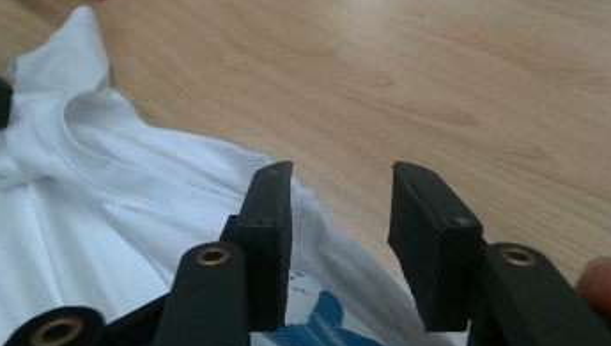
> Which sits in front relative to the camera, the point at column 493, row 215 or the point at column 438, row 100?
point at column 493, row 215
> how far the point at column 560, row 89 from the ribbed collar at column 50, row 135
Use cm. Leave out the unit.
25.7
> Tell me the distance from the camera to the ribbed collar at column 50, row 135. Use cm. Leave out the unit.
18.1
> Compute the depth of the point at column 445, row 219 in camera coordinates. Use cm. Leave out the unit.
7.4
> How much distance separates the camera from the point at column 346, row 155 in cm? Leave out the unit.
19.3
> the depth at the point at column 358, row 208 in cm? Leave out the unit.
17.6
